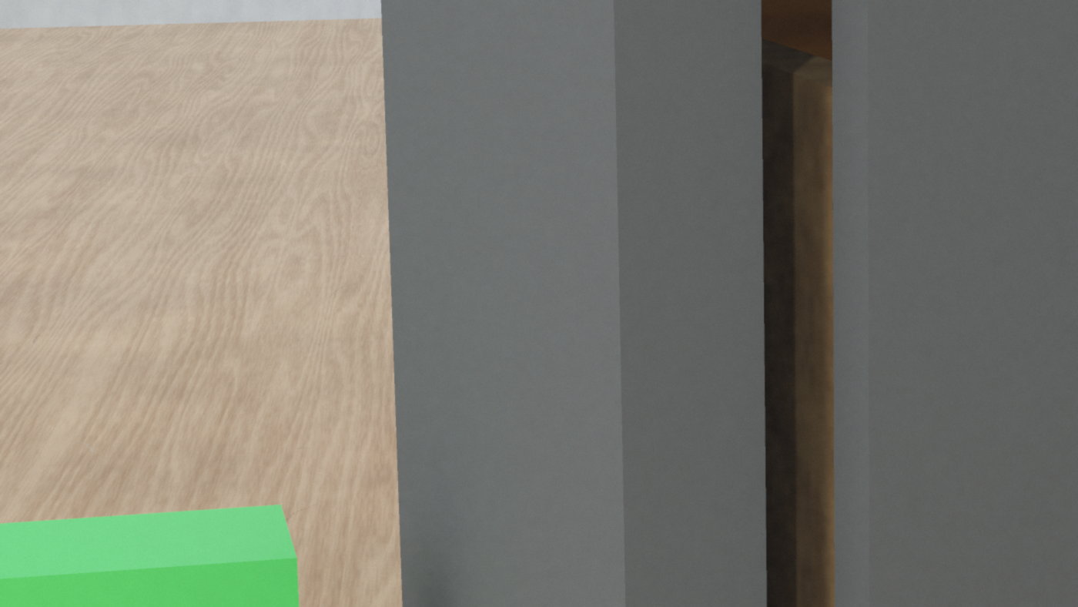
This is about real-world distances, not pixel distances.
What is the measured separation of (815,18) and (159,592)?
0.15 m

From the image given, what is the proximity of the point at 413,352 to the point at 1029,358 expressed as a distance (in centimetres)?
17.0

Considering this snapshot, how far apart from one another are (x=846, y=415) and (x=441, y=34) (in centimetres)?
12.2

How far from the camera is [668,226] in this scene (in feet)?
0.93

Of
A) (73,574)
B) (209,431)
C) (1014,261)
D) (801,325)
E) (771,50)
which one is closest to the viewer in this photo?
(1014,261)

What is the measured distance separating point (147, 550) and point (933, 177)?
0.530 ft

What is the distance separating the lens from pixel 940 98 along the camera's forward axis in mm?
276

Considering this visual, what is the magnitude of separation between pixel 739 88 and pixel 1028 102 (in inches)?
1.16

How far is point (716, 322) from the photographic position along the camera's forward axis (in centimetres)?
28.7

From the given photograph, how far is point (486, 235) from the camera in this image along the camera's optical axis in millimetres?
363

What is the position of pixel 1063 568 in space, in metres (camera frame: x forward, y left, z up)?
(0.288, -0.055, -0.028)

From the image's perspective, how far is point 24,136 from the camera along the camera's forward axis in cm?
119.7

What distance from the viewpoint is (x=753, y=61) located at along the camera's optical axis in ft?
0.93

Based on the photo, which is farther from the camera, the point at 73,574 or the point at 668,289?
the point at 73,574

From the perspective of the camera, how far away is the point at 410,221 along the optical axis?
43.2cm

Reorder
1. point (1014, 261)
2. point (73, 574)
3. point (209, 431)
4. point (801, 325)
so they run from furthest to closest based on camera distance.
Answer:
1. point (209, 431)
2. point (73, 574)
3. point (801, 325)
4. point (1014, 261)

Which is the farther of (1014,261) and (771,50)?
(771,50)

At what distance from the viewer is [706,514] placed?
291 mm

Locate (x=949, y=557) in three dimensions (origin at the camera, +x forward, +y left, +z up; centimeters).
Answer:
(28.5, -4.3, -2.6)

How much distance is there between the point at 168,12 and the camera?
449.2 centimetres

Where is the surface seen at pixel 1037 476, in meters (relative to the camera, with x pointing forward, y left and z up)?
(0.285, -0.052, -0.018)

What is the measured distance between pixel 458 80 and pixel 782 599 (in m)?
0.09
